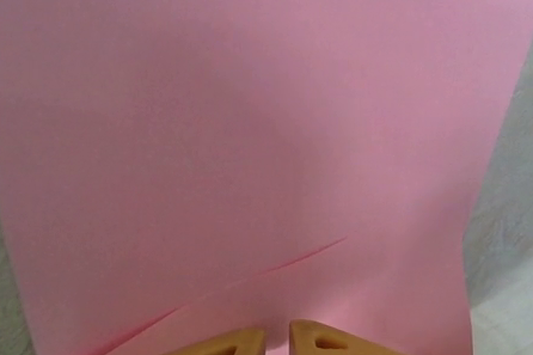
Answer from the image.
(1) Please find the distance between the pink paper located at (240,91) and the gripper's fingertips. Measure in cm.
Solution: about 5.2 cm
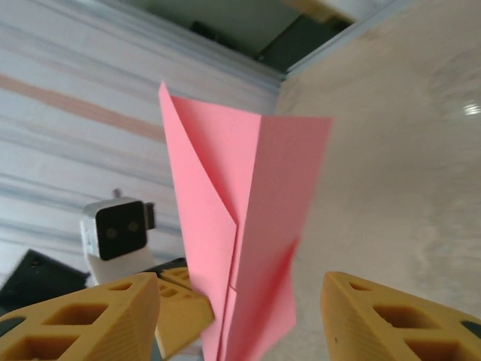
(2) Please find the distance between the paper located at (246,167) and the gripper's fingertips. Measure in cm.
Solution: about 7.2 cm
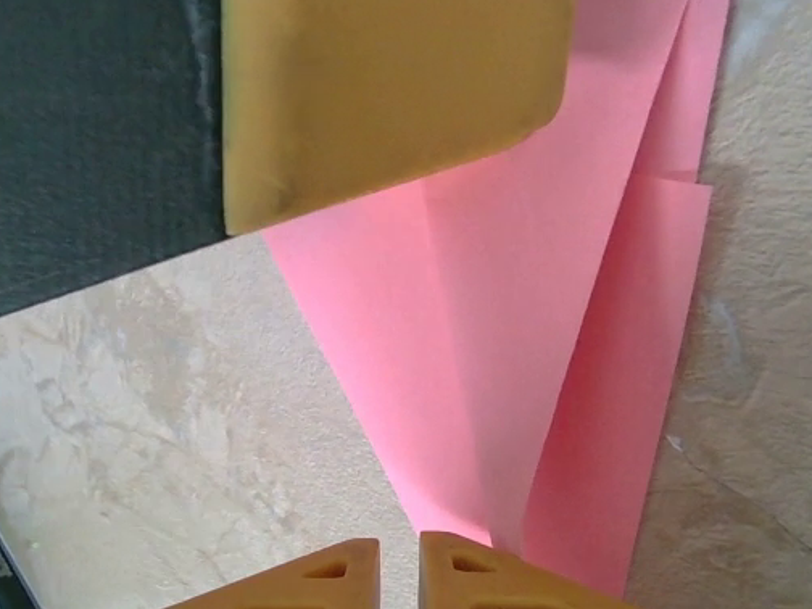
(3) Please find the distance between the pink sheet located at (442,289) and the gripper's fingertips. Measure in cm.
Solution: about 4.3 cm
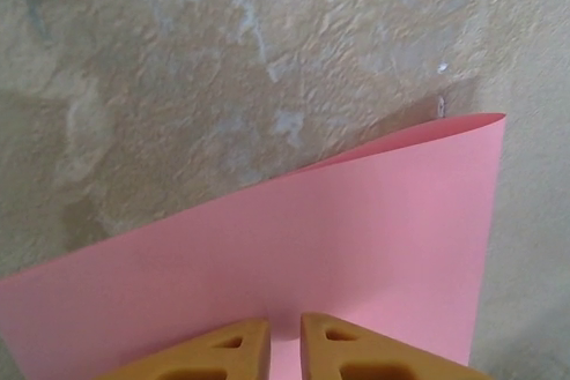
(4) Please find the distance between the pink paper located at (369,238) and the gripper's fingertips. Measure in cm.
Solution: about 2.7 cm
